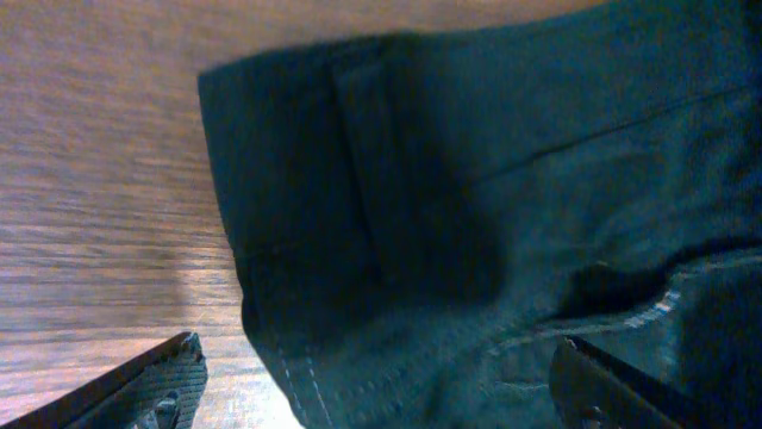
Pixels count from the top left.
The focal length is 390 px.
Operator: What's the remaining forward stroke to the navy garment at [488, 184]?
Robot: Around 0.06 metres forward.
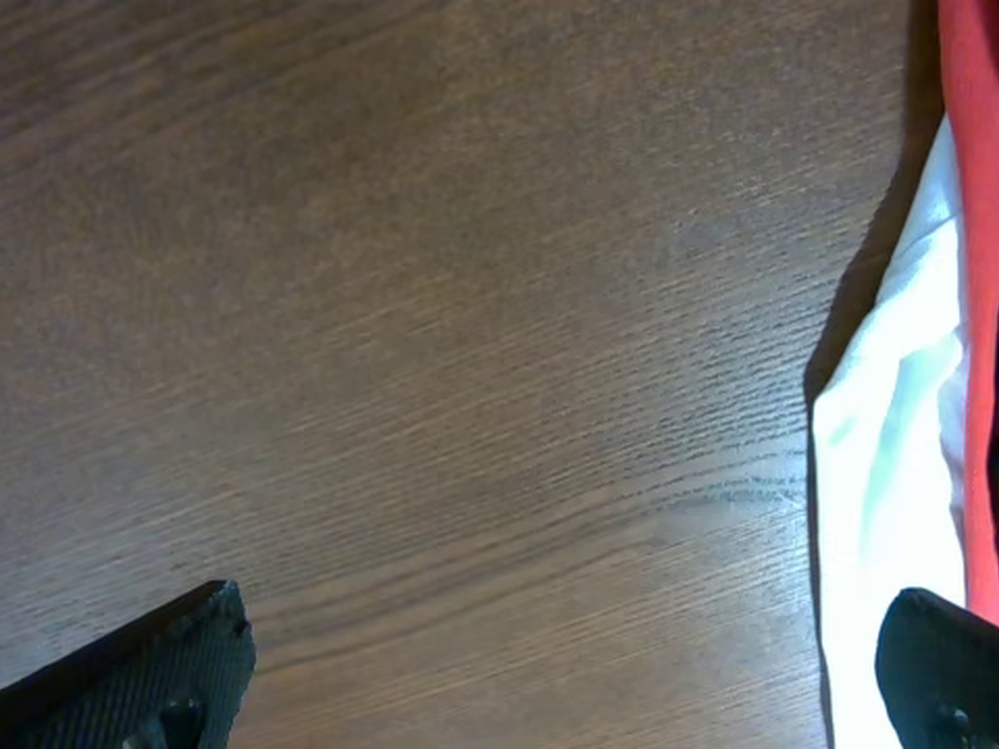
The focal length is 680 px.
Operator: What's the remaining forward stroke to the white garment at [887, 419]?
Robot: Around 0.12 metres forward.
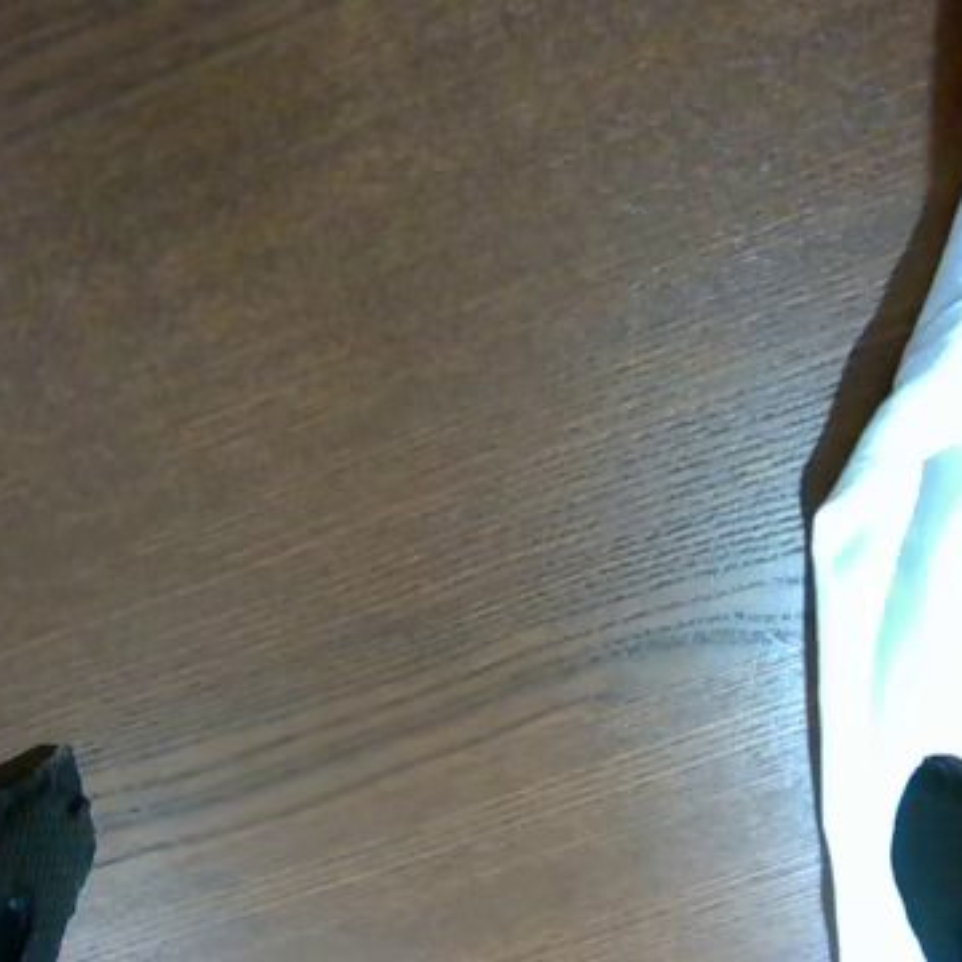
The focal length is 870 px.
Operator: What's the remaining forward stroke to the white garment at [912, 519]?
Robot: Around 0.12 metres forward.
